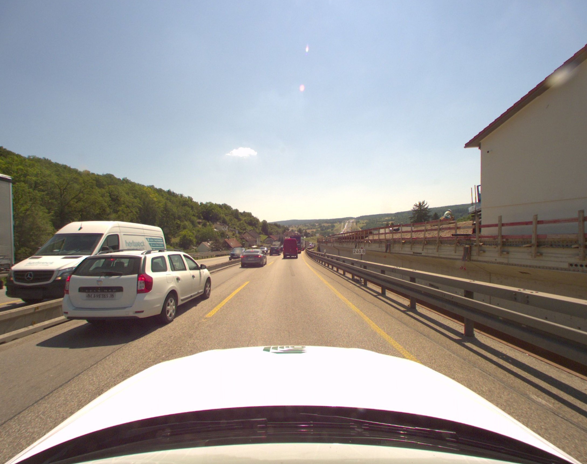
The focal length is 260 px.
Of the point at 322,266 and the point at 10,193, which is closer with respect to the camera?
the point at 10,193

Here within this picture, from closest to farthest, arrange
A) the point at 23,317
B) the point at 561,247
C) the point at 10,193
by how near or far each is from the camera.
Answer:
the point at 23,317 → the point at 10,193 → the point at 561,247

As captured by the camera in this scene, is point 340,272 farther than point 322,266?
No

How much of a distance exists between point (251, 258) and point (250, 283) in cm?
881

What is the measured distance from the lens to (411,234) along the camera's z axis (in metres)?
23.9

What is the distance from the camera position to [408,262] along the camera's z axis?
23.0 meters

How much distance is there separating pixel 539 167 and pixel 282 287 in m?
8.15

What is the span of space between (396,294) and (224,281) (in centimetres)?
739

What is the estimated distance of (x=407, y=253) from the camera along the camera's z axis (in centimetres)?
2076

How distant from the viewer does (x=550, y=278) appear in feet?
35.4

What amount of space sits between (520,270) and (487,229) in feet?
8.62

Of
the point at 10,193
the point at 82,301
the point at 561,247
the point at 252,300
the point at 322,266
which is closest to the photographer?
the point at 82,301

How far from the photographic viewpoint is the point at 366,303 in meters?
7.09

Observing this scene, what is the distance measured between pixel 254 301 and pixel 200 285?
161 cm

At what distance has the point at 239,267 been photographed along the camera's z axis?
69.4ft

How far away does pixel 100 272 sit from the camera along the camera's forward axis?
416 cm

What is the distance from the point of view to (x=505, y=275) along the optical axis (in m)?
13.2

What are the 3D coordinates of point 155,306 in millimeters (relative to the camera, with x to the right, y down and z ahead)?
(-2631, 1390, 4737)

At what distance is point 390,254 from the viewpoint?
24.5 metres

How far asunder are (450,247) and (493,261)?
301 cm

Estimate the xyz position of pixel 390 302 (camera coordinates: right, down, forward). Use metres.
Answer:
(2.58, 1.90, 7.13)

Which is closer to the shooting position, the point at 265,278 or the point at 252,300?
the point at 252,300

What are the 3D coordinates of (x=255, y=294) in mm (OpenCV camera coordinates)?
(-1275, 2042, 8420)
